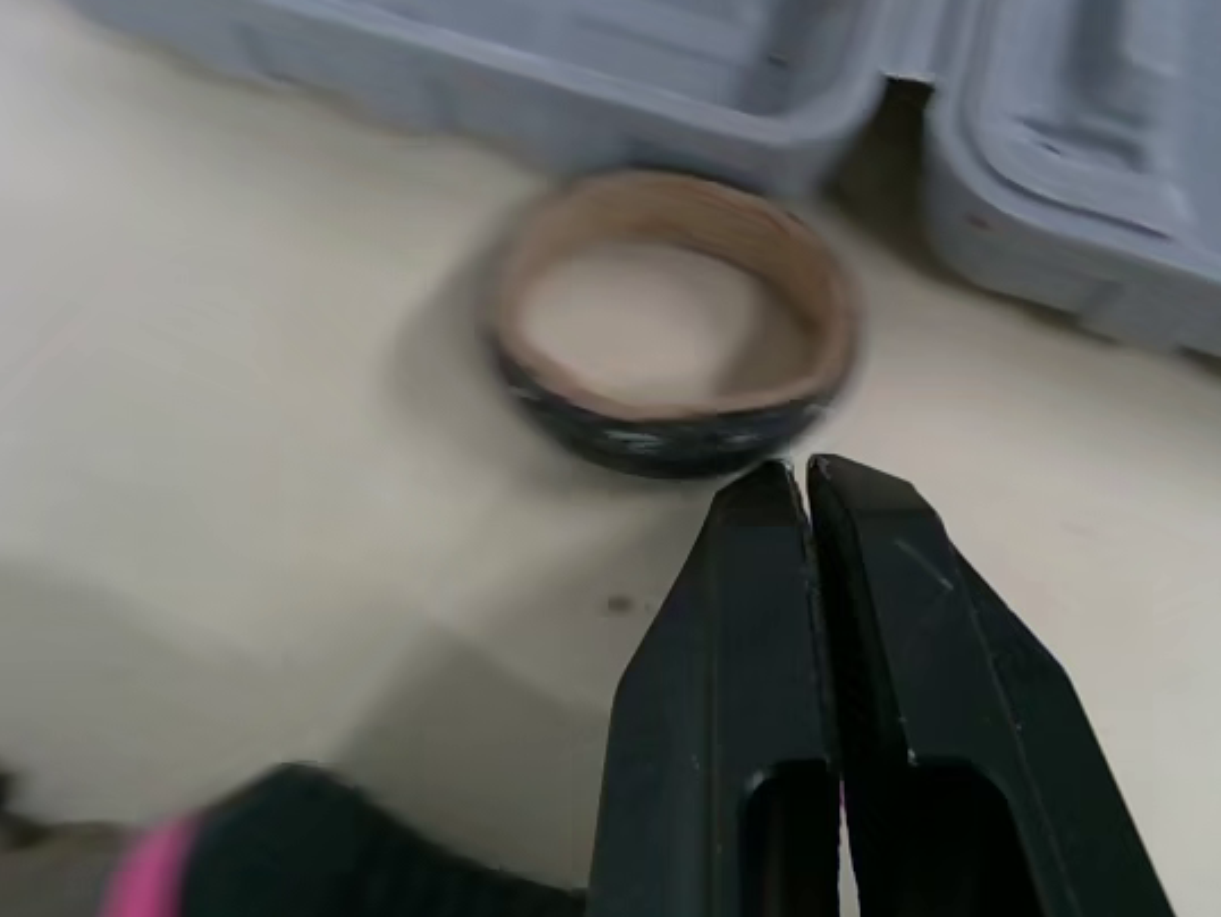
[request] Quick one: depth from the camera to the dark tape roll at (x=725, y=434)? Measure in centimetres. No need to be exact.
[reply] 10
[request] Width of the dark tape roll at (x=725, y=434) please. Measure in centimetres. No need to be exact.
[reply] 4
